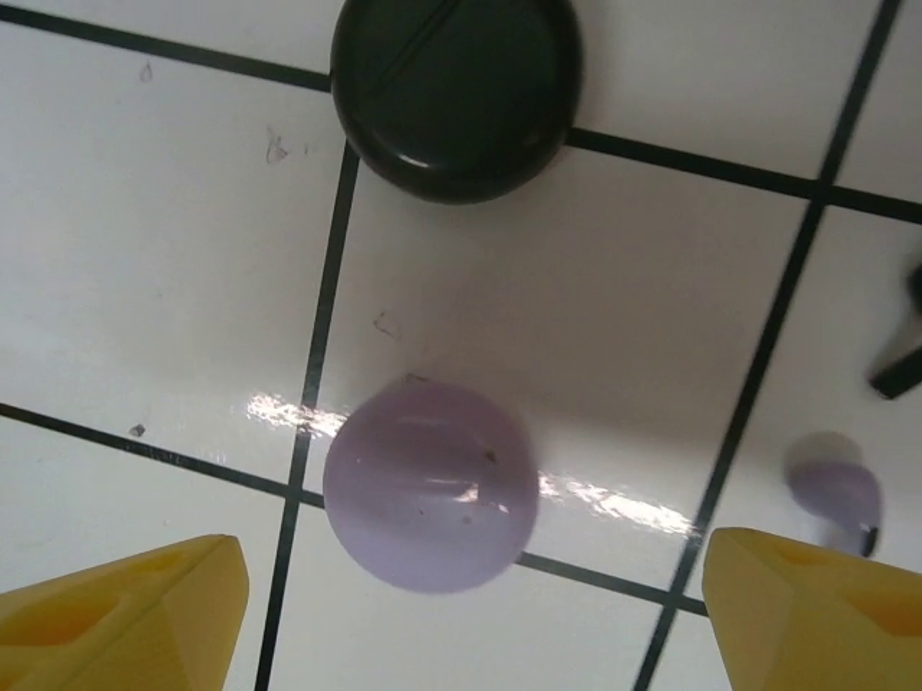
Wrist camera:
Moving straight along its axis, the tool tip reaches the level of the round lilac case at x=430, y=474 after 3.4 cm.
